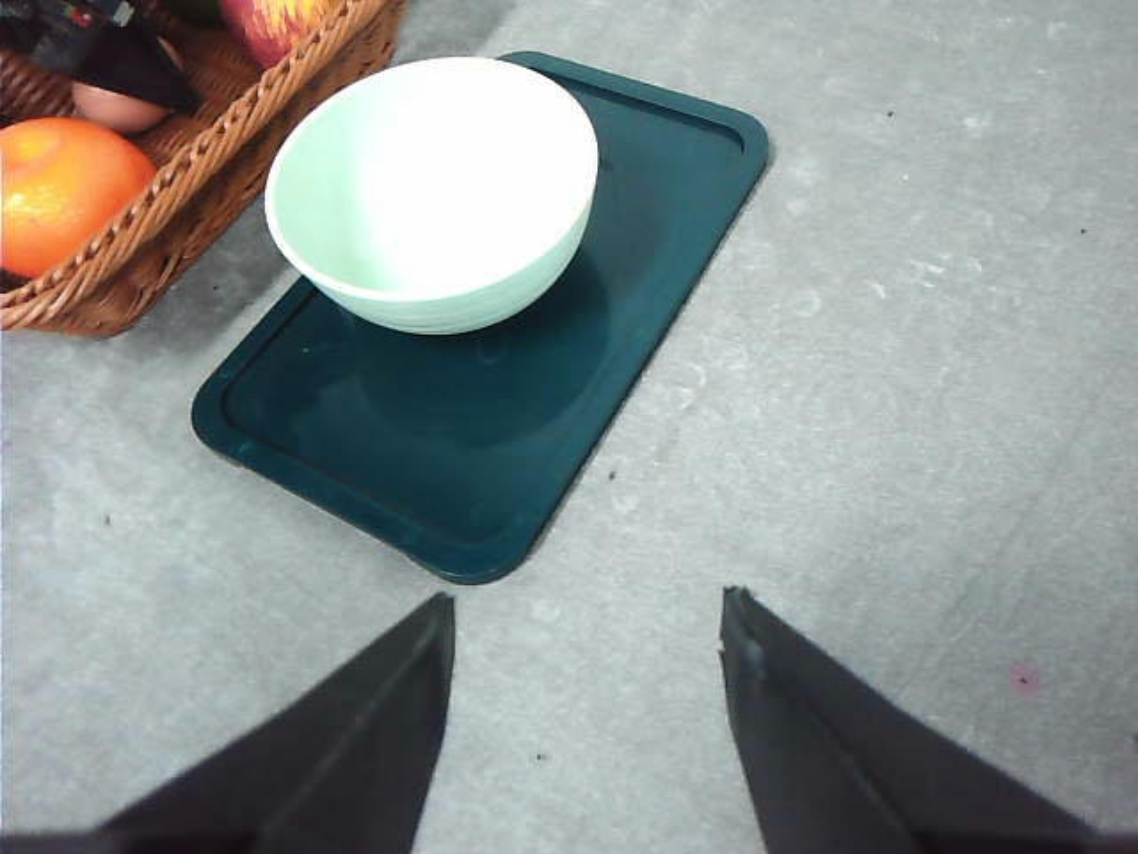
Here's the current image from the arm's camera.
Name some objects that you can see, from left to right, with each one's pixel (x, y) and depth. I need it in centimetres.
- orange fruit: [63, 180]; 33.0 cm
- brown egg: [125, 114]; 41.2 cm
- brown wicker basket: [214, 162]; 34.3 cm
- light green bowl: [432, 196]; 36.5 cm
- dark green tray: [456, 452]; 32.4 cm

